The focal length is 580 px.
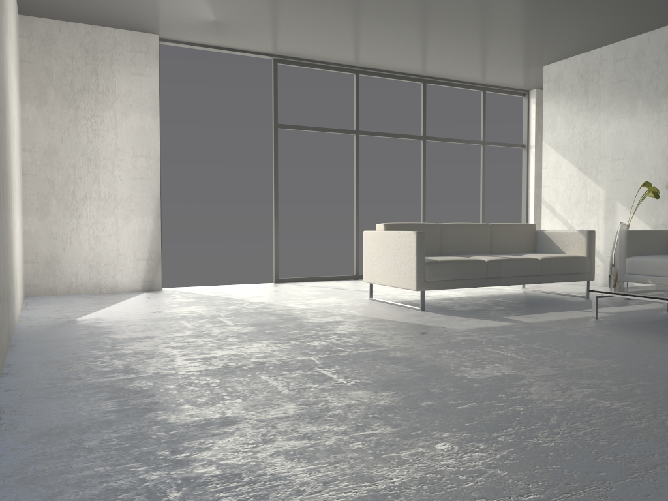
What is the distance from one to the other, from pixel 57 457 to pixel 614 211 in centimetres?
577

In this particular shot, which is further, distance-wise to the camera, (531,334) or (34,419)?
(531,334)

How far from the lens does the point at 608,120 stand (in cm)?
599

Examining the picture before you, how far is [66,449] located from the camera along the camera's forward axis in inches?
63.3

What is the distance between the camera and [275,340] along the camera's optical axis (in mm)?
3149

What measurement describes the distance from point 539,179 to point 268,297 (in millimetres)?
4607

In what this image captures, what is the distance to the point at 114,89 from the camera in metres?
5.47

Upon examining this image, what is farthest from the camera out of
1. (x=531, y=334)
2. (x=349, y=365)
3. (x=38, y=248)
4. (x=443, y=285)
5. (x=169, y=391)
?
(x=38, y=248)

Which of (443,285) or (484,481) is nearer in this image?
(484,481)

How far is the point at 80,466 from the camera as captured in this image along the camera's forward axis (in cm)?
149

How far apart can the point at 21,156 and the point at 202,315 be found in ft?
8.21

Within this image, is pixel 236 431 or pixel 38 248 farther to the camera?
pixel 38 248

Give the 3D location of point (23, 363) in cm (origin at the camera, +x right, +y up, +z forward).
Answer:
(-141, -51, 262)

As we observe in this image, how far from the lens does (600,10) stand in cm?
502

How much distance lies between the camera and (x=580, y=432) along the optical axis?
1.73 metres

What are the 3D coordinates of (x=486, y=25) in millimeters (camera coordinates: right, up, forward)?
(1428, 2097, 5399)

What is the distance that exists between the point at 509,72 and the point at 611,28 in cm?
161

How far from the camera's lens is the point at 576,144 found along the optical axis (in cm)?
635

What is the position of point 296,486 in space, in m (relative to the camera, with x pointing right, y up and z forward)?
(-0.09, -0.56, 1.37)

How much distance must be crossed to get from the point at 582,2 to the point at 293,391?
4345 mm

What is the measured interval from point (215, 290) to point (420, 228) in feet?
7.00

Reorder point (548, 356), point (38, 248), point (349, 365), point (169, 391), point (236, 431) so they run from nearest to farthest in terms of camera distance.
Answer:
point (236, 431) → point (169, 391) → point (349, 365) → point (548, 356) → point (38, 248)

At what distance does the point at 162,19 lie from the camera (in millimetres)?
5237
